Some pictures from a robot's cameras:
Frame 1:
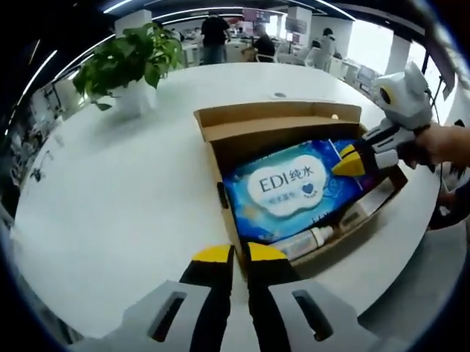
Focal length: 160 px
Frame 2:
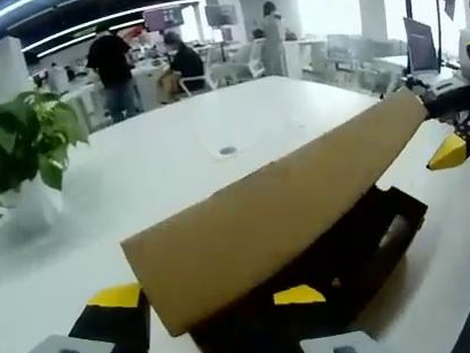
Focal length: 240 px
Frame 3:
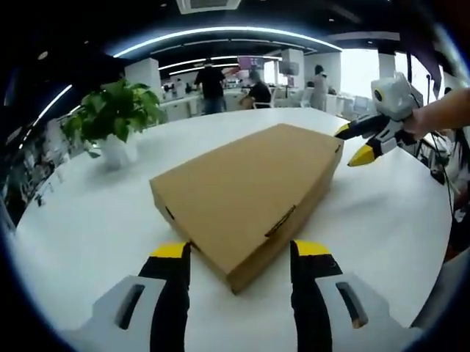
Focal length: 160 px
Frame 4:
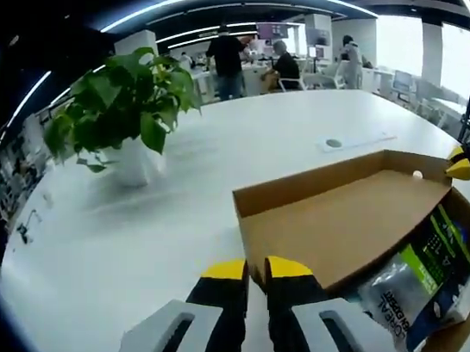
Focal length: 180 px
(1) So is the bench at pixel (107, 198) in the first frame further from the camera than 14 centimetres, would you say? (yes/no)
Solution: yes
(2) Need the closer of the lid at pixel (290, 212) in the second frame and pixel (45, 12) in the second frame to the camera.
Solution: the lid at pixel (290, 212) in the second frame
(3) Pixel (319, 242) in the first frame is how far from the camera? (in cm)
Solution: roughly 16.0 centimetres
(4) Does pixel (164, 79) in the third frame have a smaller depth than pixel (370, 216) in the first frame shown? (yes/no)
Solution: no
